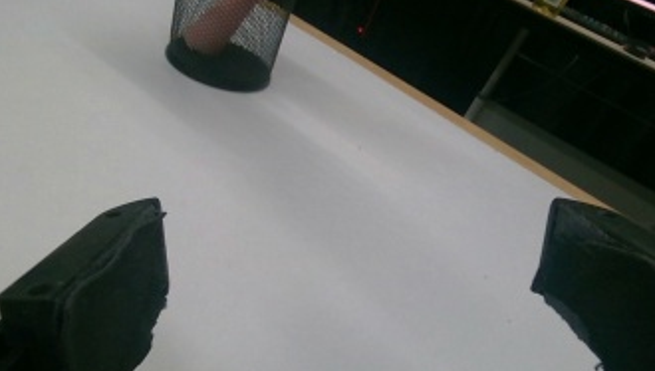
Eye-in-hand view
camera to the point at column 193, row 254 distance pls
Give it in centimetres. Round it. approx. 19 centimetres
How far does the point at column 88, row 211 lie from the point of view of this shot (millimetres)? approx. 182 millimetres
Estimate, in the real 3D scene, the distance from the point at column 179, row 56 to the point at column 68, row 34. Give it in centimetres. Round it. approx. 8 centimetres
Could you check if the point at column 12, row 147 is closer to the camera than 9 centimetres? no
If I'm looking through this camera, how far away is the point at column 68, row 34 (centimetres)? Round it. approx. 29 centimetres
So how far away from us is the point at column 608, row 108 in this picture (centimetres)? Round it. approx. 154 centimetres
